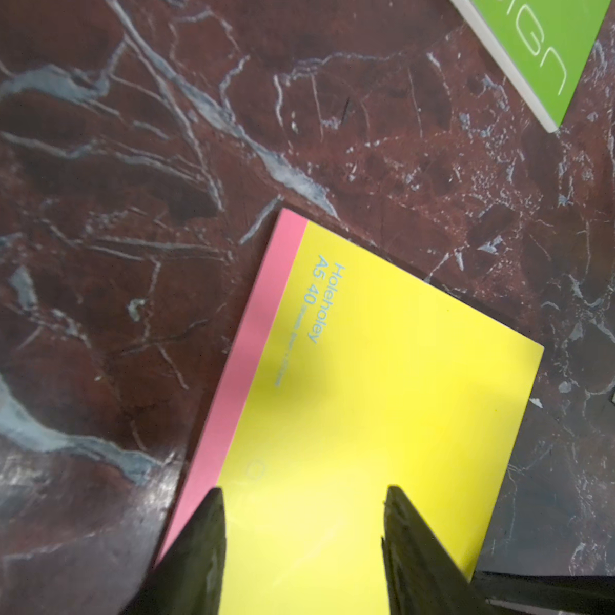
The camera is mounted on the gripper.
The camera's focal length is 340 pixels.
Is the green cover located at <541, 31> right of the gripper or left of it? right
Measure how far the yellow notebook located at <374, 391> is from the gripper's fingertips. A rough figure will do. Don't use digits. six centimetres
How far ahead along the tool axis is the green cover located at <541, 31> from the TCP? A rough figure will do. Don't use digits. fourteen centimetres
